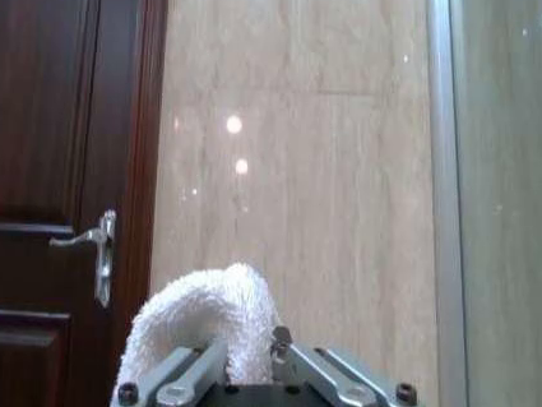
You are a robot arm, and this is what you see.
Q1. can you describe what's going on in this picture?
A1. a robot gripper at the bottom of the view is by a fluffy white cloth, in front of a shiny beige wall. there's a dark wooden door with a silver handle on the left, and a metal strip runs up the right side.

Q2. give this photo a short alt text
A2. gripper with white cloth near a door

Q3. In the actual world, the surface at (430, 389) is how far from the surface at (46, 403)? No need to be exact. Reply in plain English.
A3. Taking depth into account, the surface at (430, 389) and the surface at (46, 403) are 29 inches apart.

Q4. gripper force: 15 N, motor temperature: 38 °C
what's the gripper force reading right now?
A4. 15 N

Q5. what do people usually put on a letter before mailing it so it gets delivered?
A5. a postage stamp

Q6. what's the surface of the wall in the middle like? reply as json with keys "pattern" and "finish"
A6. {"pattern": "faint vertical streaks", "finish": "glossy"}

